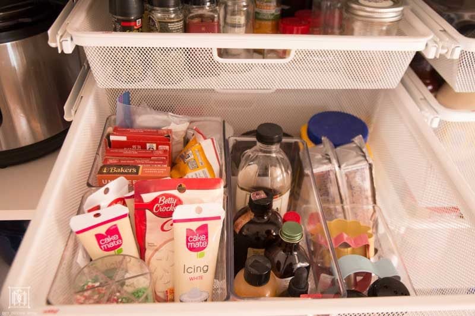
narrower than 0.034 metres, the bottle with green cap at (287,255)?
a. Yes
b. No
Answer: b
Find the true width of the white squeeze tube at (196,250).
a. 0.049 metres
b. 0.204 metres
c. 0.100 metres
Answer: a
Width across the brown glass bottle at (255,227), please.
a. 0.089 metres
b. 0.060 metres
Answer: b
